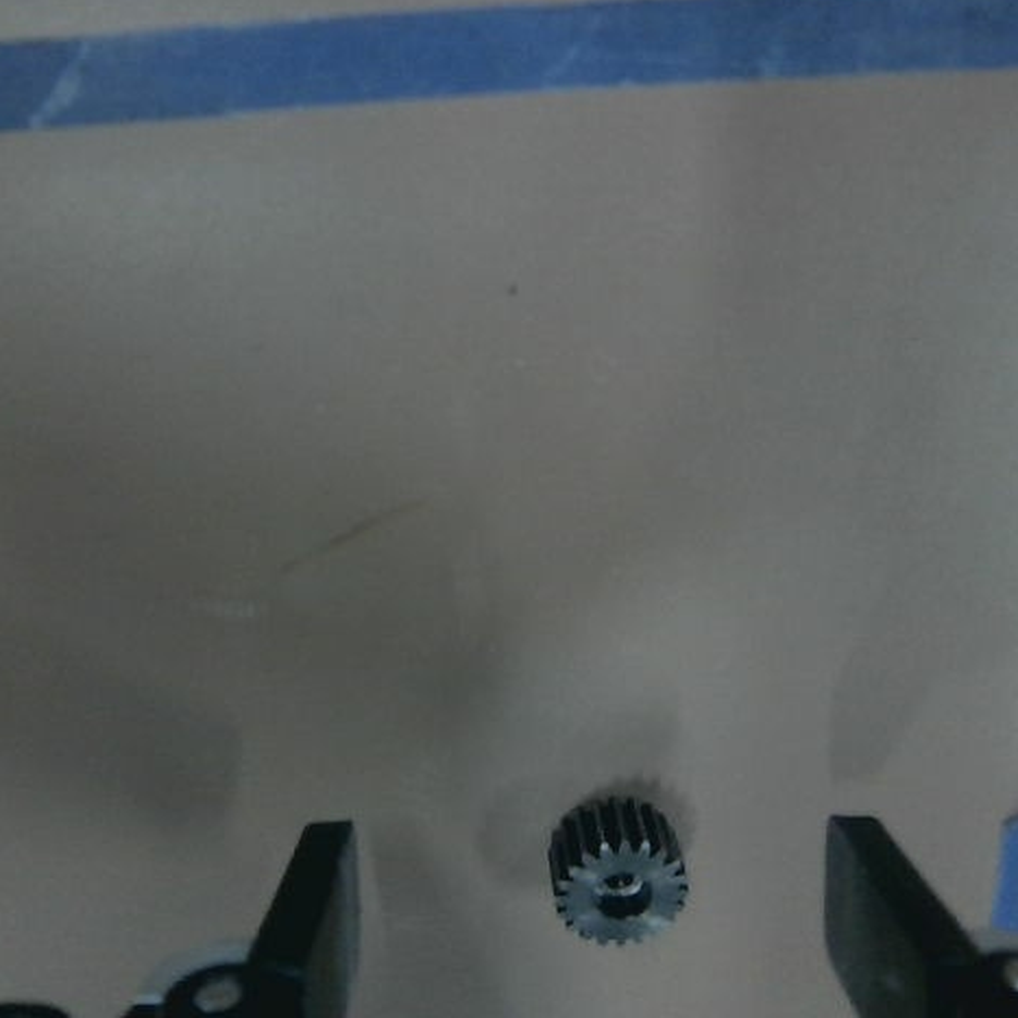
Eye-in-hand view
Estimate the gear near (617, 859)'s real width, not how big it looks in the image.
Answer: About 0.021 m across.
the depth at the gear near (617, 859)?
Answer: I'd say 0.158 m.
